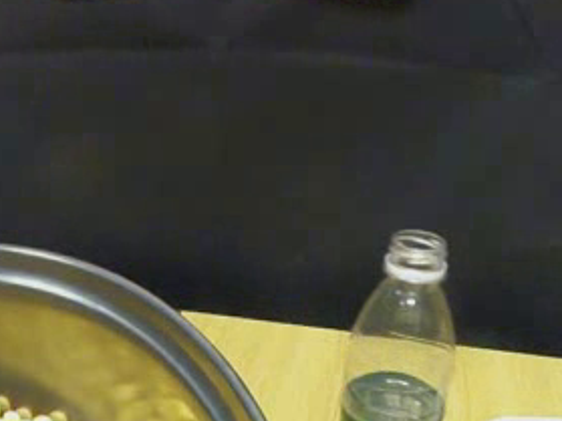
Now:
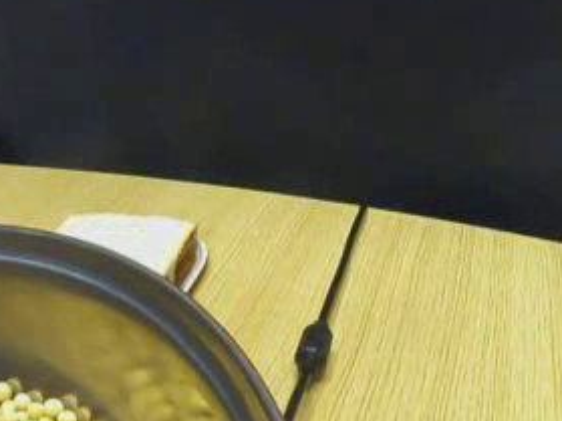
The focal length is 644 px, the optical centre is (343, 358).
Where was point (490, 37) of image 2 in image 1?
[272, 148]
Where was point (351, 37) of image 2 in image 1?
[158, 156]
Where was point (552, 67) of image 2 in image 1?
[329, 170]
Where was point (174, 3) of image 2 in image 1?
[18, 131]
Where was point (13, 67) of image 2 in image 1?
out of view
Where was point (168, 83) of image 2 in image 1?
[19, 201]
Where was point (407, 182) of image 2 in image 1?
[220, 279]
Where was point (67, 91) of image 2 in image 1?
out of view
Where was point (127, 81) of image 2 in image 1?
out of view
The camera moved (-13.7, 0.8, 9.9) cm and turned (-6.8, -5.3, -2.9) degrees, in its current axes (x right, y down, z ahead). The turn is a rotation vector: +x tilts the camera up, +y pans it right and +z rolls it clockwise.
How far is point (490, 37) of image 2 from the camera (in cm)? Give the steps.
In image 1: (272, 148)
Lens distortion: too large to triangulate
Estimated depth ≈ 51.3 cm
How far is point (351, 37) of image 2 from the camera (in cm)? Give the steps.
In image 1: (158, 156)
Lens distortion: too large to triangulate
Estimated depth ≈ 54.3 cm
